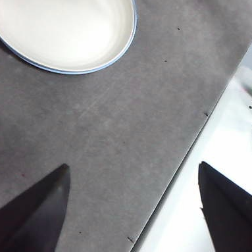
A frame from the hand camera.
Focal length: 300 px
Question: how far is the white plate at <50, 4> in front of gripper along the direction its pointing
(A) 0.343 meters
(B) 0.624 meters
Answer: (A) 0.343 meters

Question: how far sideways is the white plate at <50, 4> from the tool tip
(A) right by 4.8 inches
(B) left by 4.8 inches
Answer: (B) left by 4.8 inches

